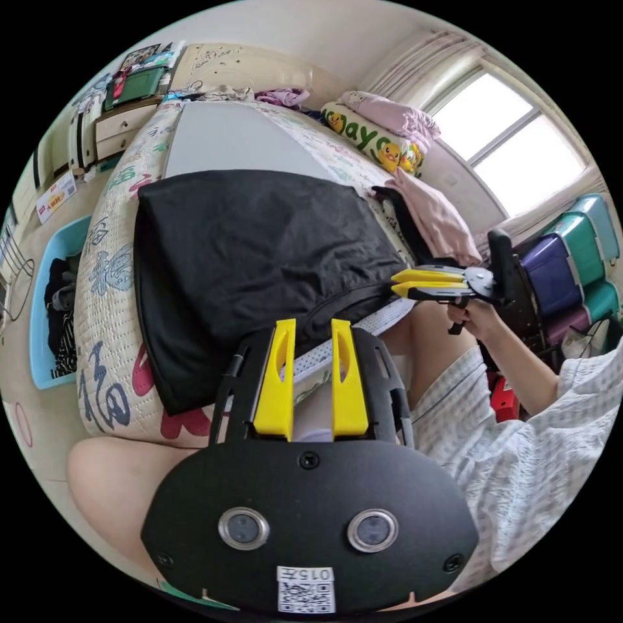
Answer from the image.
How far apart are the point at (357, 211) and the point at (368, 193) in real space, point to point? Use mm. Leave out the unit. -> 307
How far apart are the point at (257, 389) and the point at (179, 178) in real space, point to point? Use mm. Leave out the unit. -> 356
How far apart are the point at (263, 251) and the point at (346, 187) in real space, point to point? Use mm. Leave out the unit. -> 380
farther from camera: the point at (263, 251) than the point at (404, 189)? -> no
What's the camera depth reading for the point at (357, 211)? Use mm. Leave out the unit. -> 395
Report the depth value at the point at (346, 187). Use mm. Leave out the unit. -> 434
